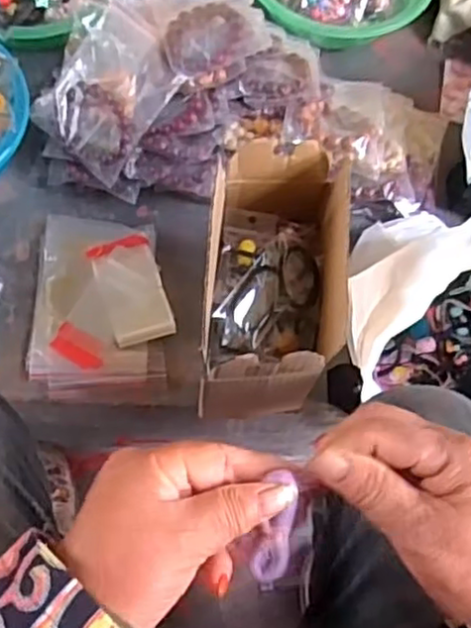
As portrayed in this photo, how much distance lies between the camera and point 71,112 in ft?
2.47

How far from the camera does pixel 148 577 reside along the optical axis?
0.26 meters

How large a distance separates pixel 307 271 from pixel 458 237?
0.14 m

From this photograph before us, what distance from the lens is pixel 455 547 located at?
28.1 centimetres

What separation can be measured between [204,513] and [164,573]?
0.03m

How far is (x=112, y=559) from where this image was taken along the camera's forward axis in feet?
0.85

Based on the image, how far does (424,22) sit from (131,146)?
0.44m

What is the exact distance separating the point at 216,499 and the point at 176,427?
18.23 inches

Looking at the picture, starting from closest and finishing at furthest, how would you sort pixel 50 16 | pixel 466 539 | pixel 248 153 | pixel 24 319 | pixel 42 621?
pixel 42 621
pixel 466 539
pixel 248 153
pixel 24 319
pixel 50 16

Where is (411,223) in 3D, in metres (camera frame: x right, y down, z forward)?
(0.195, -0.100, 0.774)

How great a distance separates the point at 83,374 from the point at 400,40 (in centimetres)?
60.1

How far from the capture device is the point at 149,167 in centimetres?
77.3

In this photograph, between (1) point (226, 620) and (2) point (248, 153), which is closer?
(2) point (248, 153)

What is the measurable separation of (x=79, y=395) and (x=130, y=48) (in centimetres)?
37.2

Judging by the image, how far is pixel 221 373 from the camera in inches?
22.20

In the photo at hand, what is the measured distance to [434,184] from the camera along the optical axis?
828mm

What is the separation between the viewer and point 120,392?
0.70 m

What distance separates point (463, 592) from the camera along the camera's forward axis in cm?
28.1

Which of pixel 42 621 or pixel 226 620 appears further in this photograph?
pixel 226 620

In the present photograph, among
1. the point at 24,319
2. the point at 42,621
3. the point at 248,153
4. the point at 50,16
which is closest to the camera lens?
the point at 42,621

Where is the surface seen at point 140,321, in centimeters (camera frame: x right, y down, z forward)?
(-10.1, 0.9, 73.1)

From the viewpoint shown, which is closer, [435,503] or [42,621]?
[42,621]

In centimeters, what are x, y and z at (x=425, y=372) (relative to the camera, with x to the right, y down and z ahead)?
(19.9, 6.2, 71.5)
